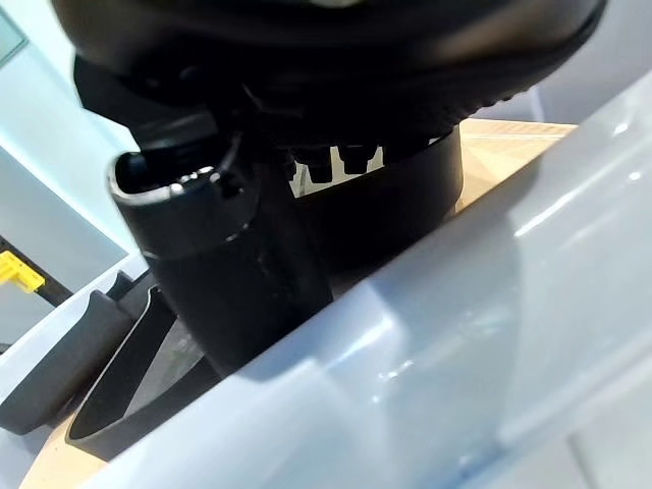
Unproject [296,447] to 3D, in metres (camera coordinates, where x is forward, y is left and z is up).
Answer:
(0.061, 0.005, -0.038)

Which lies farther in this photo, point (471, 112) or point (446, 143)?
point (446, 143)

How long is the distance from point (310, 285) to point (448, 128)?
0.05 metres

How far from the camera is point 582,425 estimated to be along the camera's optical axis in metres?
0.06

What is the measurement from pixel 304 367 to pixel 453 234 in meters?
0.04

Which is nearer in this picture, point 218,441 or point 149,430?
point 218,441

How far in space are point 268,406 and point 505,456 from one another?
4.8 centimetres

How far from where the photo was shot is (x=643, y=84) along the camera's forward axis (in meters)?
0.07

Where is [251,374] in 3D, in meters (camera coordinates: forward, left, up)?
(0.069, 0.016, -0.027)

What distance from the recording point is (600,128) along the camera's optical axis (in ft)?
0.21

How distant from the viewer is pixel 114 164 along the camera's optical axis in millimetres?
63

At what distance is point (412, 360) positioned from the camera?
0.203ft

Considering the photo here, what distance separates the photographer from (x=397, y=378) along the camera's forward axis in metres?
0.06

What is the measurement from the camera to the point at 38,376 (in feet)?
1.11

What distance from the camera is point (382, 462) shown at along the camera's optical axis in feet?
0.20

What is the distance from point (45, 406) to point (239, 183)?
1.379 feet

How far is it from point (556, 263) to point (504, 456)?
3.9 cm

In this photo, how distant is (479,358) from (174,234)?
0.06 metres

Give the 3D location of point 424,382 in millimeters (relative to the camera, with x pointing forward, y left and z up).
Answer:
(61, -20, -25)

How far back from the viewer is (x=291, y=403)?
62 mm

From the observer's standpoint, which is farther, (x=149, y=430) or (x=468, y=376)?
(x=149, y=430)
